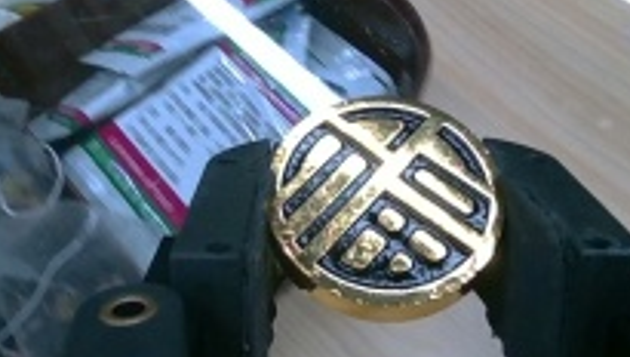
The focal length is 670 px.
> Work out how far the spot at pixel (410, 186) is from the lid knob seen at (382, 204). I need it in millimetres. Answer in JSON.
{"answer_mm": 5}
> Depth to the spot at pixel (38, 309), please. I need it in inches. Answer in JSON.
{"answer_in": 7.2}
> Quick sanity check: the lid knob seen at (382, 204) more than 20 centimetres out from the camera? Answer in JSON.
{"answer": false}
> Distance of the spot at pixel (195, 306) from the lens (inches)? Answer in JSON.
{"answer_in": 2.8}
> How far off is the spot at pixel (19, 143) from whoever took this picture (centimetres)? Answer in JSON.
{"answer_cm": 20.9}
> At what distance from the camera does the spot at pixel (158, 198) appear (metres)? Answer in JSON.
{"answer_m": 0.209}
